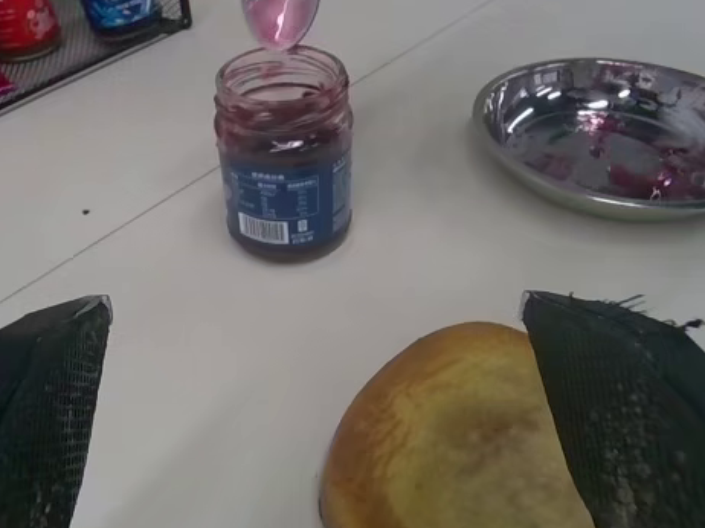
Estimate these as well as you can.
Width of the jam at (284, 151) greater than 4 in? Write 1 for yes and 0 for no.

0

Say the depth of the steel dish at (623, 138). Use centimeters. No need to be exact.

~31 cm

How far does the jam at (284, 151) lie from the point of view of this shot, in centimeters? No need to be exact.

~23 cm

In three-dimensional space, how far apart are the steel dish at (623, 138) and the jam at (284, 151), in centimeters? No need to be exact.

~20 cm

